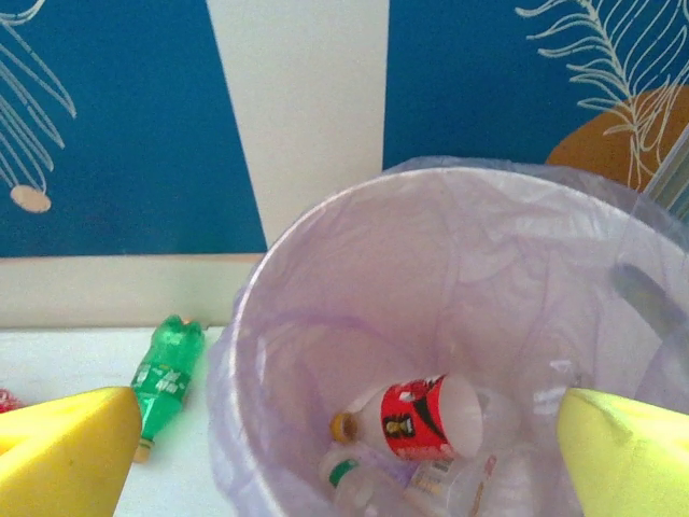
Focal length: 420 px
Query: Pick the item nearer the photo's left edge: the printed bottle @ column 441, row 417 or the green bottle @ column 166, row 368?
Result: The green bottle
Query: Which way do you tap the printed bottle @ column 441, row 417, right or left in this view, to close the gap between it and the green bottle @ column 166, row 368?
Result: Left
